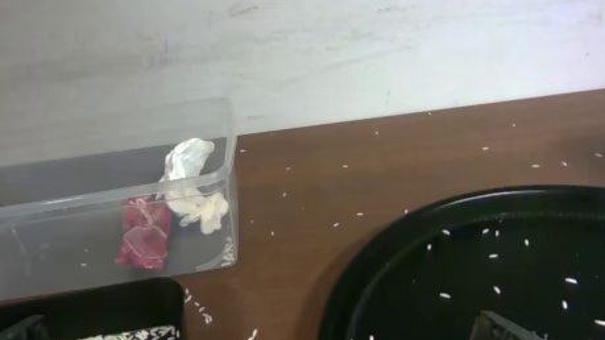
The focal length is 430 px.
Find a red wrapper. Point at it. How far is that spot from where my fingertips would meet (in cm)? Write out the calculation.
Where the fingertips would meet: pixel (260, 336), depth ≈ 9.5 cm
Red wrapper: pixel (148, 215), depth ≈ 32.6 cm
Ahead = object depth - fingertip depth = 32.6 - 9.5 = 23.1 cm
Right of the fingertips ≈ -8.8 cm
Down from the fingertips ≈ -1.1 cm
Straight-line distance = √(ahead² + right² + down²) = √(23.1² + (-8.8)² + (-1.1)²) = 24.7 cm
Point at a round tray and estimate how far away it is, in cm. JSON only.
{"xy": [572, 268], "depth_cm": 31.3}
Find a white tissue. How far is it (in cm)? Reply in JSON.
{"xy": [194, 208], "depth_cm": 32.9}
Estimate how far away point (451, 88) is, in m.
0.596
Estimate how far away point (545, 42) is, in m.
0.564
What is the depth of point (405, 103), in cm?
60.8
